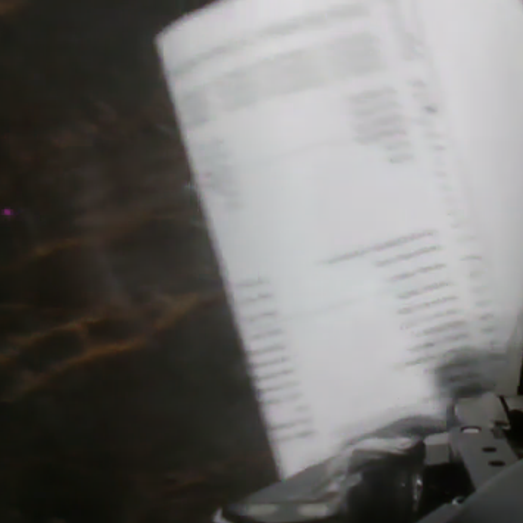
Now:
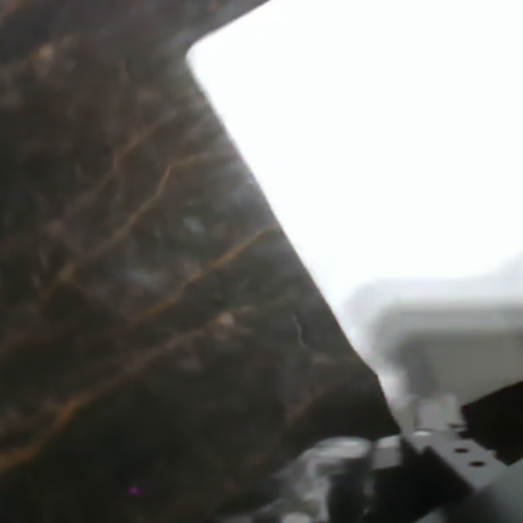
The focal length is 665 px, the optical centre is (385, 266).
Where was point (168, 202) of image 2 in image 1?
out of view
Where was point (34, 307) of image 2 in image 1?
out of view
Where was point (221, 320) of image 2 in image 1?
out of view
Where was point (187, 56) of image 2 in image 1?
out of view
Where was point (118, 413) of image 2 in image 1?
out of view
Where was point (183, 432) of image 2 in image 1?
out of view
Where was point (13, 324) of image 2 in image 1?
out of view
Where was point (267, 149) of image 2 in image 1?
out of view
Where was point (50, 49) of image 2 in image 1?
out of view
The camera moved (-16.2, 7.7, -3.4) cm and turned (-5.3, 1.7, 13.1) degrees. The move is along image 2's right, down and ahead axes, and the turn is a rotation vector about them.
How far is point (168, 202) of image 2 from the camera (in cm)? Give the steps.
Same point in image 1: out of view, so can't triangulate
Estimated depth ≈ 31.1 cm
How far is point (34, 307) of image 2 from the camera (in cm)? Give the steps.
Same point in image 1: out of view, so can't triangulate
Estimated depth ≈ 31.3 cm
